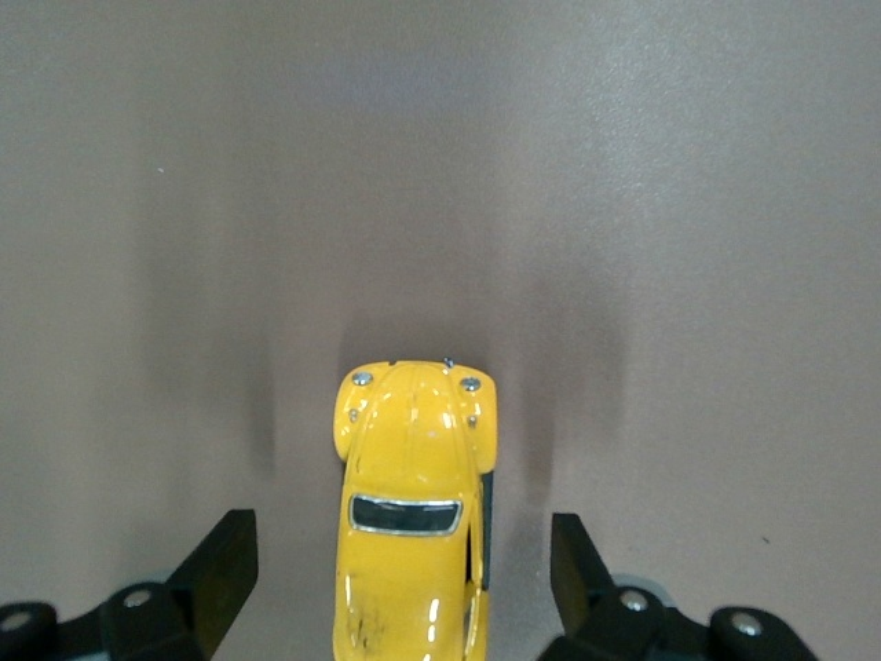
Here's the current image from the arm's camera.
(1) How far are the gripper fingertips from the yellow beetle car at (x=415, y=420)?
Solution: Around 42 millimetres
